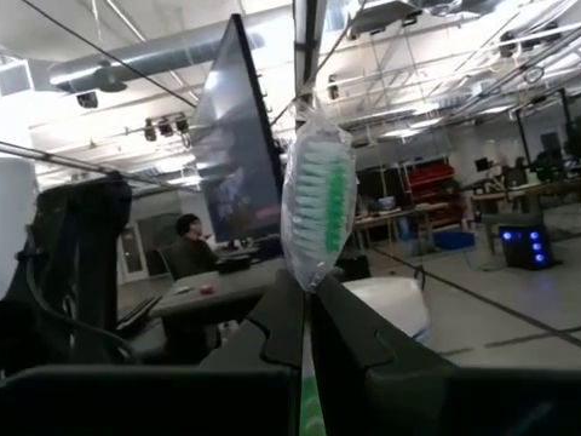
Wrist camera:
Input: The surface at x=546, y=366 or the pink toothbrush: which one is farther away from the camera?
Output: not in the image
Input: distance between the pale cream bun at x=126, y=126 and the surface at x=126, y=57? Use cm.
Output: no pale cream bun in this image
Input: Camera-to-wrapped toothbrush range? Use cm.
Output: 9 centimetres
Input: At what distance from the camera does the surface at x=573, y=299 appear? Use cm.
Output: 322 centimetres
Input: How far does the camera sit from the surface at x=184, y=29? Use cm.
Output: 357 centimetres
